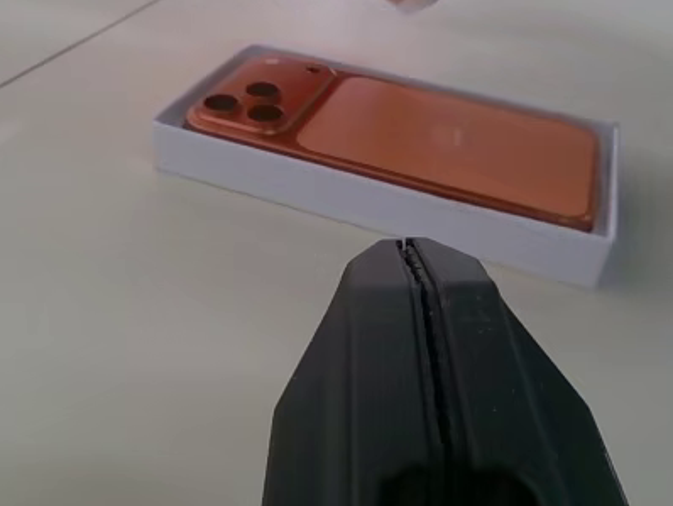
Query: What's the distance to the boxed phone at (442, 141) from the camera position (cm)?
Result: 26.3
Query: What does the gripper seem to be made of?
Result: It seems to be made of black plastic.
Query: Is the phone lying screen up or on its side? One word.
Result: Neither
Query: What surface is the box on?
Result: A pale, smooth surface
Query: whats closer to the camera point (467, 261) or point (614, 131)
Result: point (467, 261)
